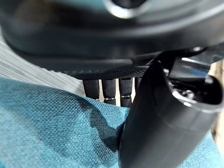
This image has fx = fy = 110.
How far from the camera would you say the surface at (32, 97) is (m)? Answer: approx. 0.075m
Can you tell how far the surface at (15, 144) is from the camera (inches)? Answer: approx. 3.2in
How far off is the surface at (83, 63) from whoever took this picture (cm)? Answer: approx. 6.2cm
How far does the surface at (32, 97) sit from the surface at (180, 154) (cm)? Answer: approx. 9.8cm
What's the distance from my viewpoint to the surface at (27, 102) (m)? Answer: approx. 0.072m
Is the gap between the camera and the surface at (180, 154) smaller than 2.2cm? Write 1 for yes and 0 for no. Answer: 0
